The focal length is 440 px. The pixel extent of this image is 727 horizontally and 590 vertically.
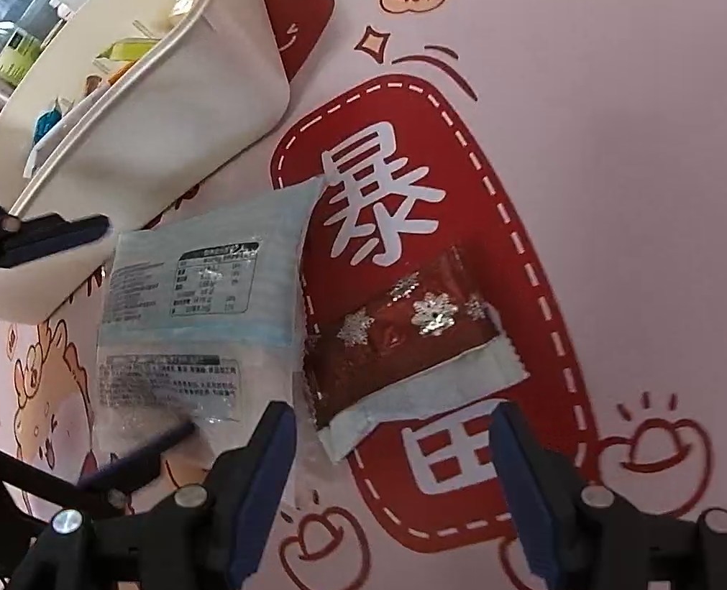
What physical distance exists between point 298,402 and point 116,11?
38.6cm

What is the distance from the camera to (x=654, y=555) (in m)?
0.058

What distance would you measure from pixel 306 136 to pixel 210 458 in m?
0.158

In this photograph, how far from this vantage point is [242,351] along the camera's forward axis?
160 millimetres

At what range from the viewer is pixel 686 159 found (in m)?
0.130

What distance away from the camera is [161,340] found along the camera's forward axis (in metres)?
0.178

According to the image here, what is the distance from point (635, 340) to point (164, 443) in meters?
0.183

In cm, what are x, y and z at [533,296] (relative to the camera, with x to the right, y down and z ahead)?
(6.0, 0.0, 14.7)

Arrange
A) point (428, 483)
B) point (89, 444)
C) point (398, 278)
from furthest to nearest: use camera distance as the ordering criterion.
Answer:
point (89, 444) > point (398, 278) > point (428, 483)

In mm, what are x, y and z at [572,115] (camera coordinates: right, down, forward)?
(84, -74, 154)

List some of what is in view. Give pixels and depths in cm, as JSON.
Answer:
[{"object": "pale blue snack packet", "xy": [203, 289], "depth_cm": 17.4}, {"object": "cream bin", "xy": [160, 147], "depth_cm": 20.0}]

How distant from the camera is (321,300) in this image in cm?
18.4

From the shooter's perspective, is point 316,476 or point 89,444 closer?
point 316,476

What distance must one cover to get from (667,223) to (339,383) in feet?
0.435

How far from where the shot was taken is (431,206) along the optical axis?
0.172 meters

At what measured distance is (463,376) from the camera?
0.132 m

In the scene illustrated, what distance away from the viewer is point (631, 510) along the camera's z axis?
0.214 ft
